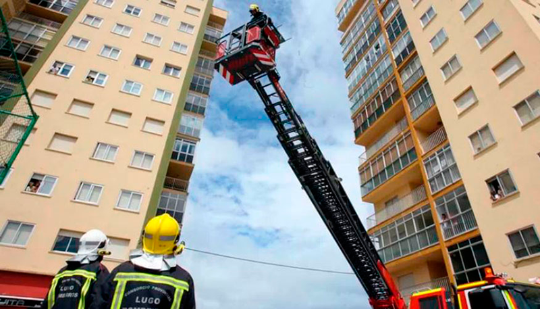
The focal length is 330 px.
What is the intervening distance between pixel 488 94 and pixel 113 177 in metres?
21.4

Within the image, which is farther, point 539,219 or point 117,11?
point 117,11

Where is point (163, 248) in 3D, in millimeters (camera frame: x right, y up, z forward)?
(-1031, -910, 3197)

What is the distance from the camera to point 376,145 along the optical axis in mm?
26672

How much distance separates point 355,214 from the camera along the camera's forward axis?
1462 cm

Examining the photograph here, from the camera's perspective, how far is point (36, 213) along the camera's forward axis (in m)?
17.2

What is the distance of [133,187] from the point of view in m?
19.8

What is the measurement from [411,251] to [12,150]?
2053 cm

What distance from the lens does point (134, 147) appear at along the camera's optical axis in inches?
839

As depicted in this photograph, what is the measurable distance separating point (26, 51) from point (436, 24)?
95.3 ft

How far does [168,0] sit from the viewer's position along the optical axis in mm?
31219

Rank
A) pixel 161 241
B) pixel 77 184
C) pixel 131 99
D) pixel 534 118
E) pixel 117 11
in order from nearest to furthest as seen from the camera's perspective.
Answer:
1. pixel 161 241
2. pixel 534 118
3. pixel 77 184
4. pixel 131 99
5. pixel 117 11

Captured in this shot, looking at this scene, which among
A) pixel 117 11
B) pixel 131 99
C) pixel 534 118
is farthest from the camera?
pixel 117 11

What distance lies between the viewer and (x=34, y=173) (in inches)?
722

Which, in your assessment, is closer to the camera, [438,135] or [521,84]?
[521,84]

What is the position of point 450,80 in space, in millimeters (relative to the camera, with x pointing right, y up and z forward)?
(10830, 4413, 19781)

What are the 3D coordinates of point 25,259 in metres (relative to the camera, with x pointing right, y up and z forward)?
(-11.71, -5.04, 15.79)

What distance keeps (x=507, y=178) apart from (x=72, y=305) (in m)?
17.4

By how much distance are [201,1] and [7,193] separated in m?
24.2

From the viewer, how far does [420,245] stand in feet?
63.2

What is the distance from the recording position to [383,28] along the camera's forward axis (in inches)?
1133

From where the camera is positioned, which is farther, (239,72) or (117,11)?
(117,11)

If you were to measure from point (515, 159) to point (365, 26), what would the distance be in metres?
21.5
